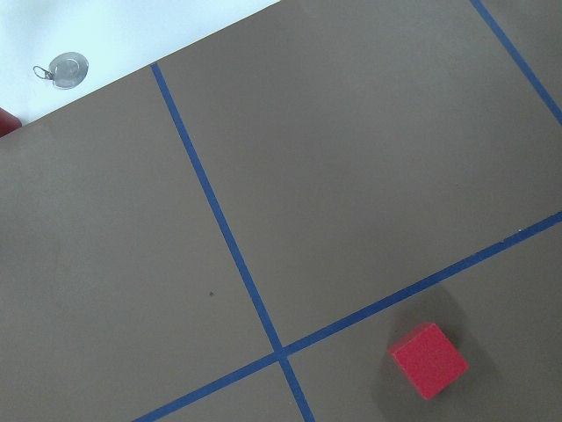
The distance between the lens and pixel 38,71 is 67.4 cm.
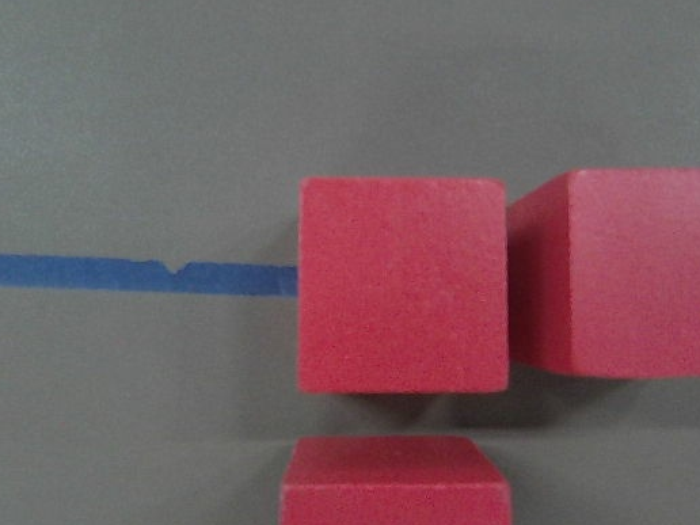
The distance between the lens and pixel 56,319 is 19.1 cm.
